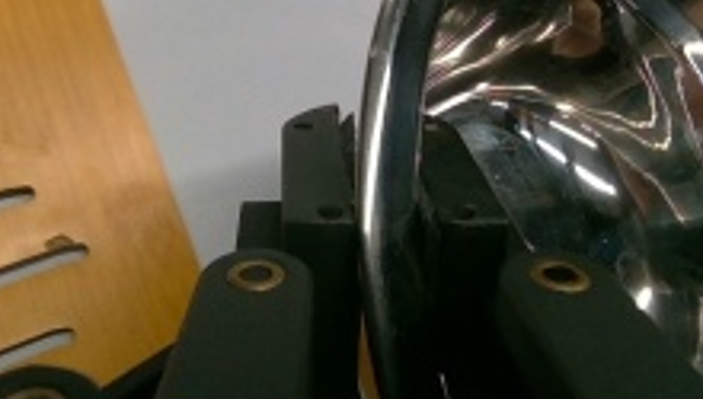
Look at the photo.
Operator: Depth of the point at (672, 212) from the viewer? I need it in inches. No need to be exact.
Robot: 7 in or so.
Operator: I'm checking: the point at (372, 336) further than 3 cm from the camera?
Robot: yes
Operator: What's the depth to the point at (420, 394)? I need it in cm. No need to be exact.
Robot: 8 cm, roughly.
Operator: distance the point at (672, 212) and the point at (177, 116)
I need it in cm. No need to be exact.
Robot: About 12 cm apart.
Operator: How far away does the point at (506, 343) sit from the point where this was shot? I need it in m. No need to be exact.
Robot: 0.07 m, roughly.
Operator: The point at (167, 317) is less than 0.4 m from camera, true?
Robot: yes
